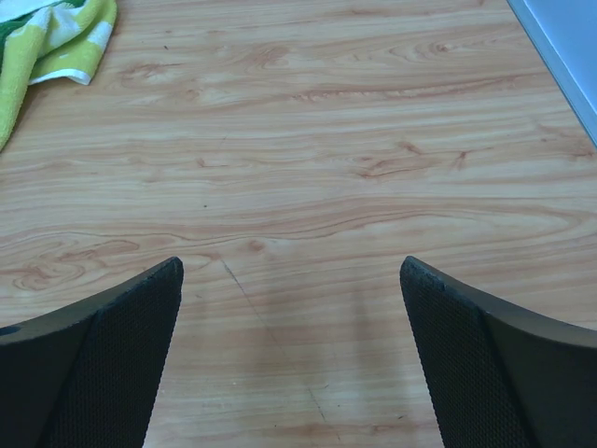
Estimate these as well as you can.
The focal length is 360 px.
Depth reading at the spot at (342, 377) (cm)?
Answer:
20.2
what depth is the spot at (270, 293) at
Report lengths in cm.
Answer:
22.7
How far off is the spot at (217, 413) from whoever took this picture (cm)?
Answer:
19.5
